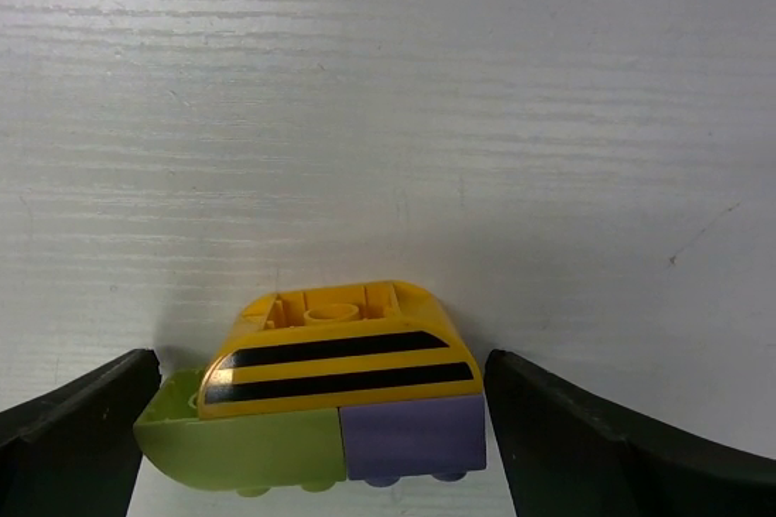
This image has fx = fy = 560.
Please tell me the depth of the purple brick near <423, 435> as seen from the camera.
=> 12.1 centimeters
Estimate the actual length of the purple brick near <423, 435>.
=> 3.1 centimeters
